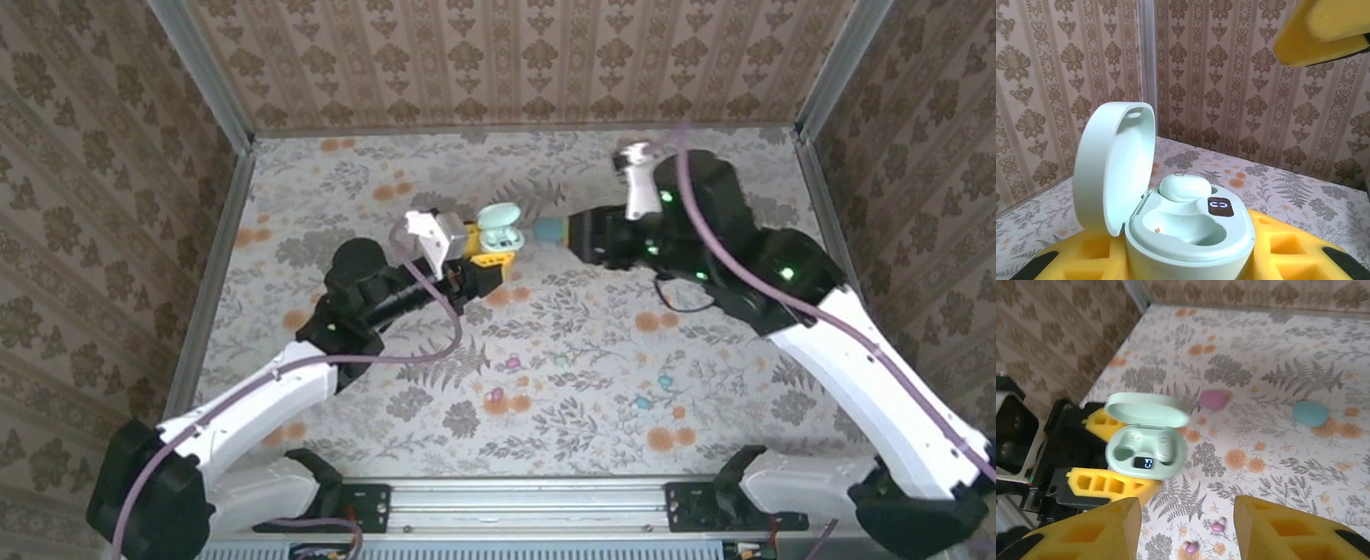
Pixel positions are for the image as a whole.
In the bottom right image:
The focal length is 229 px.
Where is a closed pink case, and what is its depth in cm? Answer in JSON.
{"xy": [1213, 399], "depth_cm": 50.4}
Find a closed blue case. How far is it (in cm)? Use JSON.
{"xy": [1311, 412], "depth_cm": 41.4}
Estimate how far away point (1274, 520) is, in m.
0.070
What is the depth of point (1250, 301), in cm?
64.0
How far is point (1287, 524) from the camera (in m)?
0.071
